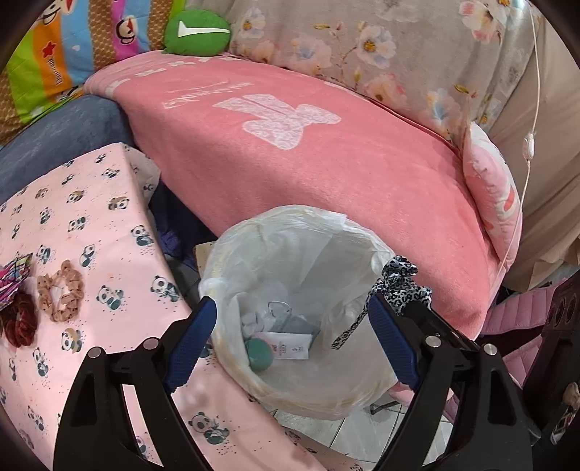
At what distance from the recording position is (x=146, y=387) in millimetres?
48

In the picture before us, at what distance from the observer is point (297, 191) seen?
1.075ft

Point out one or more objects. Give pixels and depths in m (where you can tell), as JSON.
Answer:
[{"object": "paper tag", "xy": [290, 346], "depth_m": 0.362}, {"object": "panda-print tablecloth", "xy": [90, 217]}, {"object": "beige scrunchie", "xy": [59, 289]}, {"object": "green cushion", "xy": [196, 33]}, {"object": "white plastic liner", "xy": [301, 232], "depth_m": 0.326}, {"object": "green ball", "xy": [259, 358], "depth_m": 0.326}]

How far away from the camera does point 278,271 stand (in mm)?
393

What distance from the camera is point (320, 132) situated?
425 mm

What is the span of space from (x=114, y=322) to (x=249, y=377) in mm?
150

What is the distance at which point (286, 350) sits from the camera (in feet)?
1.16

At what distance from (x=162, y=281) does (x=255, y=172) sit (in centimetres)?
21.6

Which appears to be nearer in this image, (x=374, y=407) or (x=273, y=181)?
(x=273, y=181)

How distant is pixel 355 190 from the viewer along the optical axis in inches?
13.04

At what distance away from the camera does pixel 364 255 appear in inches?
12.23

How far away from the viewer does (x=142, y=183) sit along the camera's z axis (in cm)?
46.3

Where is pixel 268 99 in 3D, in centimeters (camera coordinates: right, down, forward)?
(-5.5, -33.5, 47.5)

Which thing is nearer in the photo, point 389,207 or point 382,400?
point 389,207

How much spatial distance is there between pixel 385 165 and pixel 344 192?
17.1 cm

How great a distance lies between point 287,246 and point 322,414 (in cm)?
24.2

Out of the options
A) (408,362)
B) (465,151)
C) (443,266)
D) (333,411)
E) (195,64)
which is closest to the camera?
(408,362)

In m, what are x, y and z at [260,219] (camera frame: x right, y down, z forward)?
(-0.036, -0.020, 0.268)
